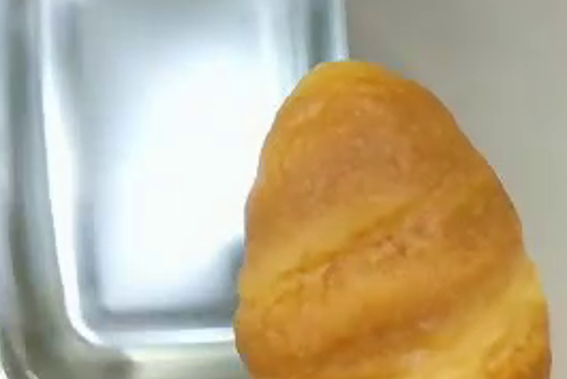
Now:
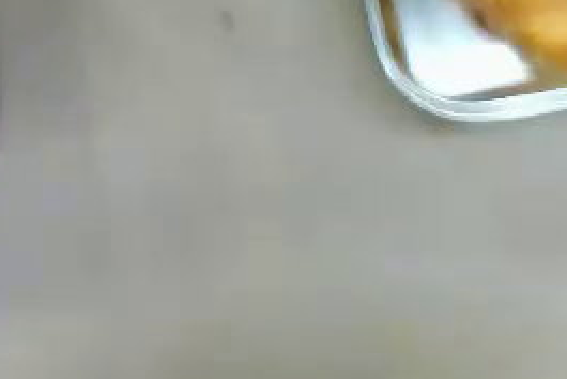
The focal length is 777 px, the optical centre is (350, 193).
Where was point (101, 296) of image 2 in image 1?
out of view
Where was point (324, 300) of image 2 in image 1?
out of view
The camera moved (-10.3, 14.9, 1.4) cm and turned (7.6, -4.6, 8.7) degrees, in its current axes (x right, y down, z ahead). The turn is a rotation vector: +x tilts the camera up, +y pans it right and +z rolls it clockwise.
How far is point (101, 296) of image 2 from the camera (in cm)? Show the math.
Match in image 1: out of view, so can't triangulate
Depth by eye ≈ 28.0 cm
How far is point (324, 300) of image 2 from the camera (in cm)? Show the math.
Match in image 1: out of view, so can't triangulate
Depth by eye ≈ 28.1 cm
